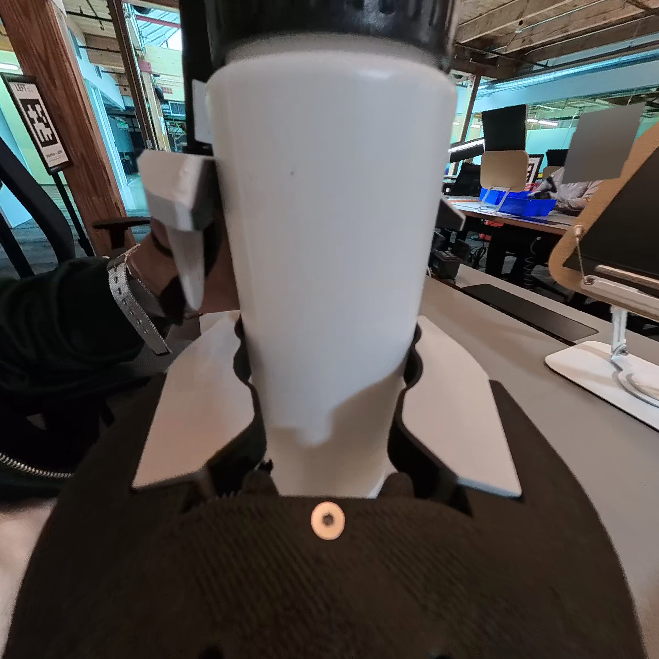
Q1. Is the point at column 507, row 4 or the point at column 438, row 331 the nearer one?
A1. The point at column 438, row 331 is nearer.

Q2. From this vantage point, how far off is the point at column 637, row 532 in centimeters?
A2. Maybe 23.4 cm.

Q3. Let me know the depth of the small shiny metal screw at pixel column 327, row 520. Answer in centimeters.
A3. Close to 5.3 cm.

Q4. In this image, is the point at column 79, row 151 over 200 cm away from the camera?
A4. Nope

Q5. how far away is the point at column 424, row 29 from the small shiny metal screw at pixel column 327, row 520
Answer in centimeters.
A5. Best guess: 10.6 cm.

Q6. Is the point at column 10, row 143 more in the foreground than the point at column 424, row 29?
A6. Nope

